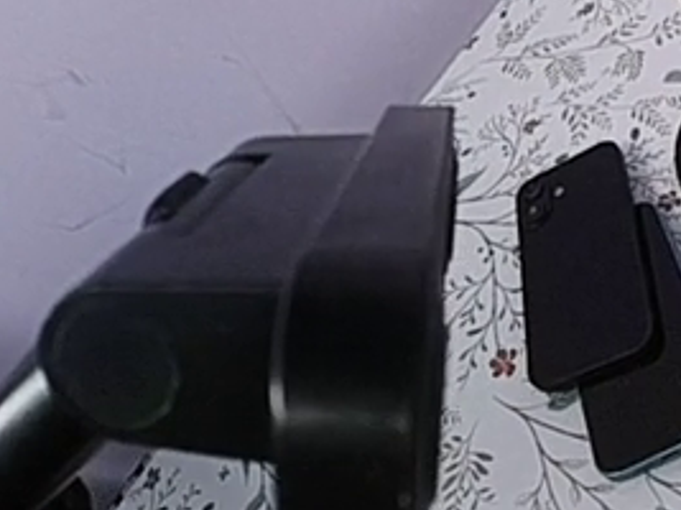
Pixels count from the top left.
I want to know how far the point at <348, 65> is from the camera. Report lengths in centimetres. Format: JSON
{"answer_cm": 71.8}

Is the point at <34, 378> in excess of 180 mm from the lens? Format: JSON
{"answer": false}

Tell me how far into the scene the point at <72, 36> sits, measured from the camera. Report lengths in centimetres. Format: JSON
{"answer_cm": 59.9}

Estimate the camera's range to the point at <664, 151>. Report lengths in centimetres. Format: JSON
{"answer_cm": 47.1}

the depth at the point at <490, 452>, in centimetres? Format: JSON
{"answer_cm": 42.8}

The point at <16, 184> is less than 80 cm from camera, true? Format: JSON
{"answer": true}

